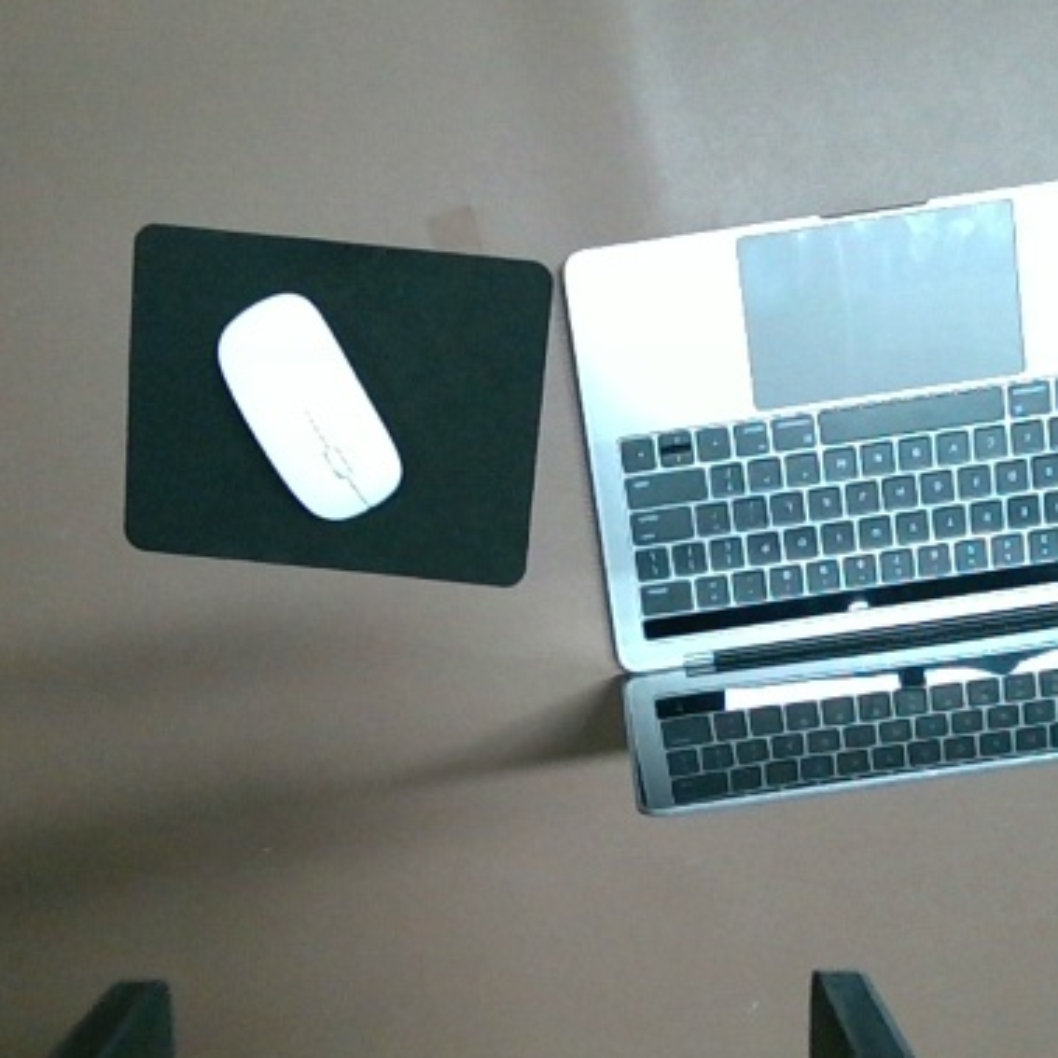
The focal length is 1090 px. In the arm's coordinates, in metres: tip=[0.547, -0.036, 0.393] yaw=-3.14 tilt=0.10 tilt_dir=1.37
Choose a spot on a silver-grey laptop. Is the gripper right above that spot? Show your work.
Silver-grey laptop: pixel (894, 454)
Spot straight below the gripper: (561, 568)
Gap right in the image: about 0.166 m
Gap up in the image: about 0.055 m
Image right, in the arm's axes = (cos(yaw), sin(yaw)) = (cos(-3.14), sin(-3.14)) = (-1.000, -0.002)
Image up, in the arm's axes = (-sin(yaw), cos(yaw)) = (0.002, -1.000)
Move = gap right * image right + gap up * image up = 0.166 * (-1.000, -0.002) + 0.055 * (0.002, -1.000) = (-0.166, -0.055) m
Goal = tip + move = (0.547, -0.036) + (-0.166, -0.055) = (0.381, -0.091) m
Length of the move = sqrt((-0.166)^2 + (-0.055)^2) = 0.175 m
Lined up (within 0.02 m)? 0.175 >= 0.02, so no
